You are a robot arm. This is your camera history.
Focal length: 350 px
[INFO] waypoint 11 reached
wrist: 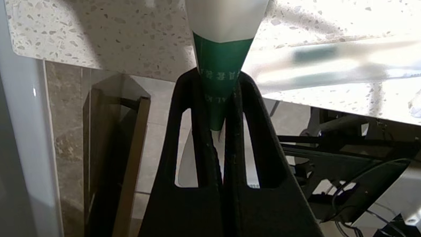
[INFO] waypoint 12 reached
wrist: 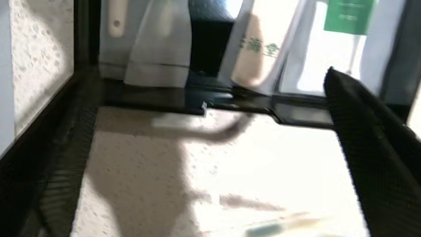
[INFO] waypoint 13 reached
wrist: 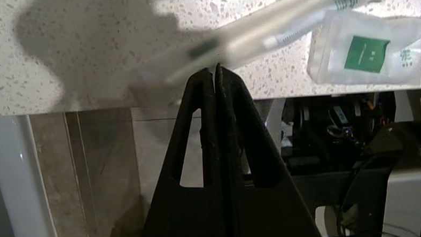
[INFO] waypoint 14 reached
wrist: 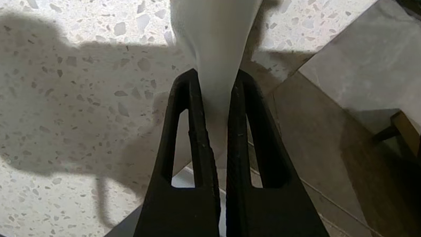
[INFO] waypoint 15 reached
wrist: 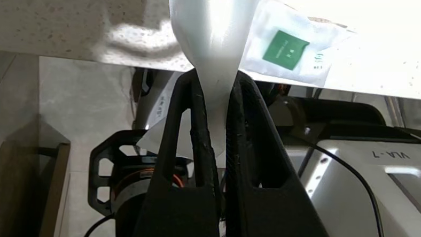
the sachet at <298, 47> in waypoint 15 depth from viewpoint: 0.278 m
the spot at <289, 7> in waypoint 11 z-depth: 0.216 m
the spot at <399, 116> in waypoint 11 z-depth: 0.286 m
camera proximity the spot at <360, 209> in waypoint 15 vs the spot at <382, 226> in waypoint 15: The spot at <382, 226> in waypoint 15
